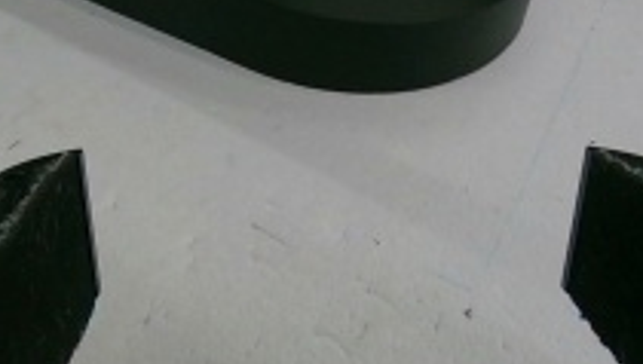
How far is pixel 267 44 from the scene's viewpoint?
0.232 meters

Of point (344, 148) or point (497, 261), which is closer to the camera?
point (497, 261)

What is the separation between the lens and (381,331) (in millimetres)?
176

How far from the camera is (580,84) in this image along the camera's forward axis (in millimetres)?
253

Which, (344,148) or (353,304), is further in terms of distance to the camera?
(344,148)

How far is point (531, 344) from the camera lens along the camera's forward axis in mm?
177

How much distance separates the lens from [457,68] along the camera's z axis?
0.802ft

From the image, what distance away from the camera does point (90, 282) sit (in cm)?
11.4

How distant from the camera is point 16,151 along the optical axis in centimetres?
20.6

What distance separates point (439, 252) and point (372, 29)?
0.250 ft

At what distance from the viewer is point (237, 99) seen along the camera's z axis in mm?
232

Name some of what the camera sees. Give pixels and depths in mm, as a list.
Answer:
- black oval tray (365, 50): 226 mm

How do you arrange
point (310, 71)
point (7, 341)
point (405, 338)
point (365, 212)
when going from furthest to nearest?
point (310, 71) > point (365, 212) > point (405, 338) > point (7, 341)

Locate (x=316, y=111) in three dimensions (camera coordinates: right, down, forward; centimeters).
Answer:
(-0.2, -2.4, 23.1)

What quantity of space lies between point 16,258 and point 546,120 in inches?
7.77

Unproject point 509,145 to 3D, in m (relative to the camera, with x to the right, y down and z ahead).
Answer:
(0.062, -0.012, 0.228)

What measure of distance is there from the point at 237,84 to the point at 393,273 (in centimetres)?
9.2

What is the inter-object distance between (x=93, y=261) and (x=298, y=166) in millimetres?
104
